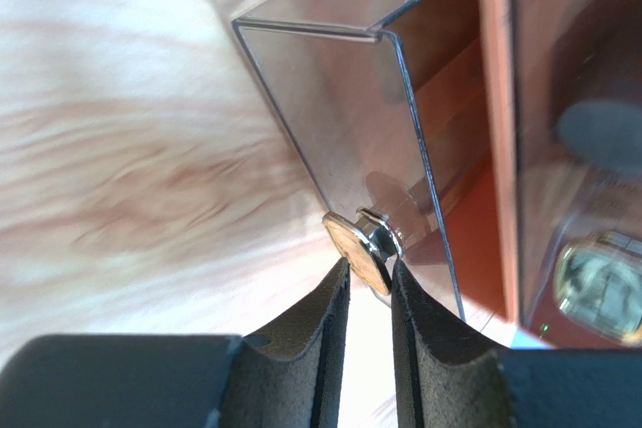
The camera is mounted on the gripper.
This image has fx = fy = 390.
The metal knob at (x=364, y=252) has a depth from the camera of 5.2 in.
